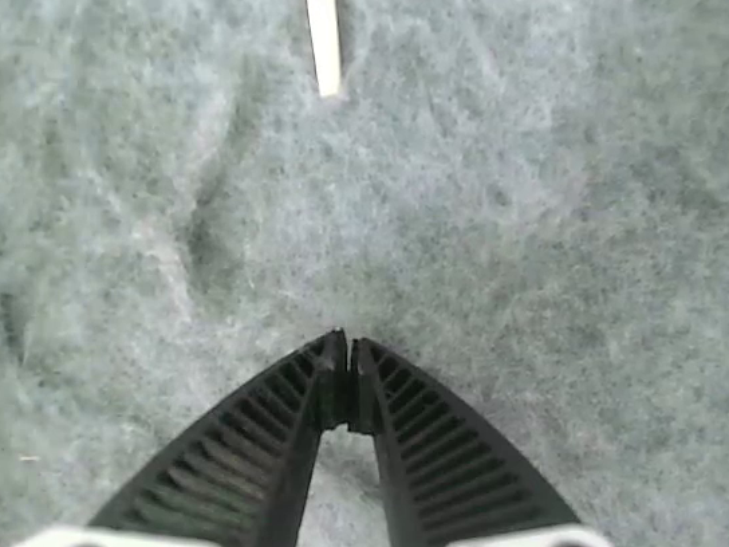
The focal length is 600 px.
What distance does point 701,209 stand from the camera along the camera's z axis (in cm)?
11.6

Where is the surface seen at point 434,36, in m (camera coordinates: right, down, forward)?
(0.014, -0.047, 0.119)

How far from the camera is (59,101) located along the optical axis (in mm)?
130

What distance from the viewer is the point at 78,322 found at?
134 mm

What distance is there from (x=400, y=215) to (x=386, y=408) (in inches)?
1.59

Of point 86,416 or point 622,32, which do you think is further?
point 86,416

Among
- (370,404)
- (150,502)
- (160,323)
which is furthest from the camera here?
(160,323)

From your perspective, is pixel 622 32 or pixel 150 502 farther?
pixel 622 32

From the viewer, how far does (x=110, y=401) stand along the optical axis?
0.136 m

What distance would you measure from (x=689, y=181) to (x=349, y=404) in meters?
0.080

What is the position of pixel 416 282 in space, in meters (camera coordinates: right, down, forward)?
(0.011, 0.002, 0.125)

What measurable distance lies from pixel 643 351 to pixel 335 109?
8.0 cm

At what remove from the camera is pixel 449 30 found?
0.118m

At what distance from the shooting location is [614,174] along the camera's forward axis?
11.8 centimetres

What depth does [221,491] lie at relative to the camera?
0.280ft

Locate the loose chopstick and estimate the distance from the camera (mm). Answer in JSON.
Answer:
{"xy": [322, 16], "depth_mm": 119}

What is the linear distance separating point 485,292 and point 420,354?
1.9 cm

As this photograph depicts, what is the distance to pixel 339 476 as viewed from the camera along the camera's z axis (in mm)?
132

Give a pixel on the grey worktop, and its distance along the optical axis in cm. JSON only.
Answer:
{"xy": [594, 204], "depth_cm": 11.9}
